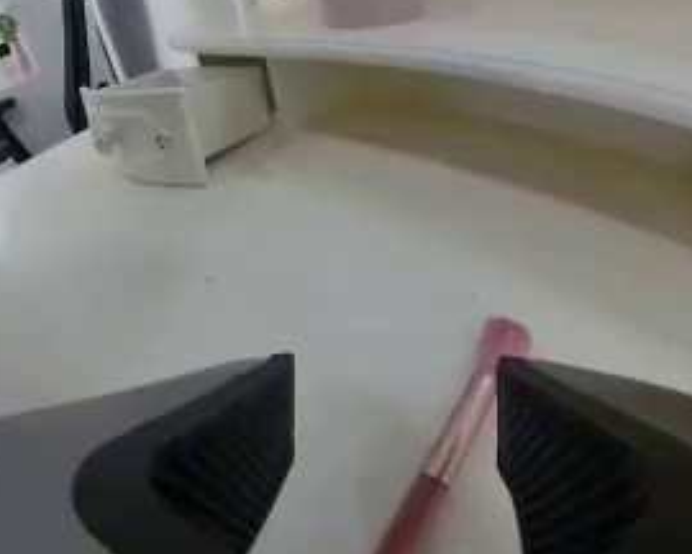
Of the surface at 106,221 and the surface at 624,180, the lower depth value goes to the surface at 624,180.
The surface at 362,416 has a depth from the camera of 15.2 centimetres.
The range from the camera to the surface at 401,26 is 21.8 centimetres.
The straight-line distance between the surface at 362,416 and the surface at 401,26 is 22.9 centimetres.
